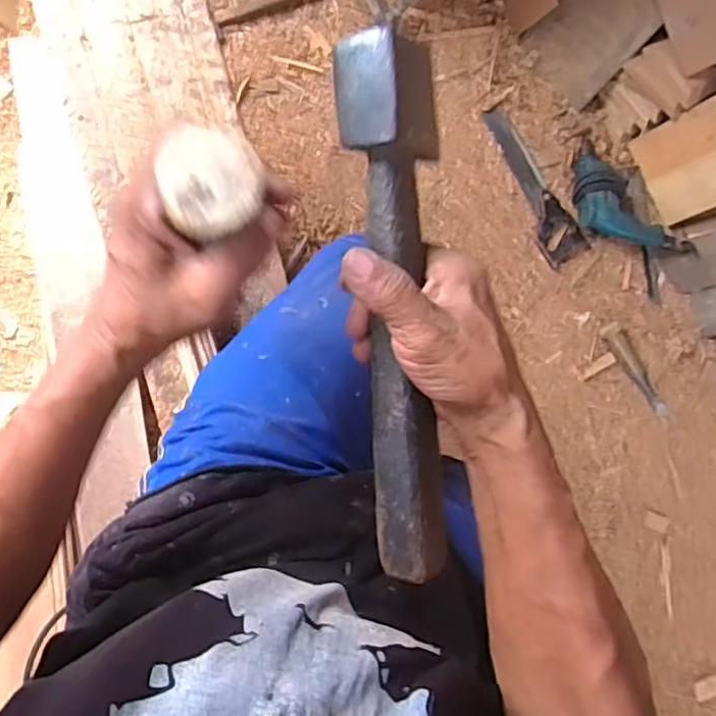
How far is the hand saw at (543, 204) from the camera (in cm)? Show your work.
Edge pixels: (482, 113), (571, 259)
True size ≈ 35.4 cm
Size in the image = √((571 − 482)² + (259 − 113)²) = 171 px
Focal length ≈ 630 px
Depth = focal length × true size ÷ size in the image = 630 × 35.4 ÷ 171 = 130.4 cm
